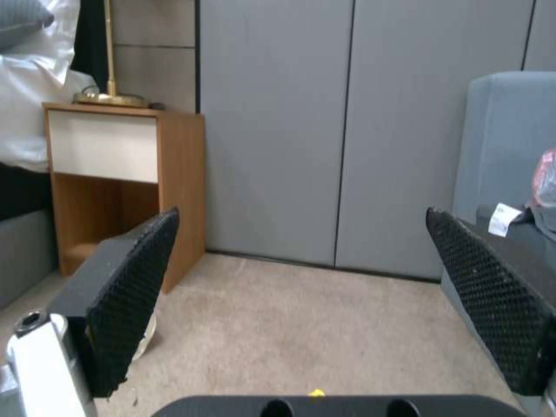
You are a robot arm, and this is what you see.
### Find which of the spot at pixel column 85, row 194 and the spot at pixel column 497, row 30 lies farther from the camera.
spot at pixel column 85, row 194

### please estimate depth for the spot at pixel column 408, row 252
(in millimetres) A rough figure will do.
1112

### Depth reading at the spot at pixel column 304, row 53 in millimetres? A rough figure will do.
1027

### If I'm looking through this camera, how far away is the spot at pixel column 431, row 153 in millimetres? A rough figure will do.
1014

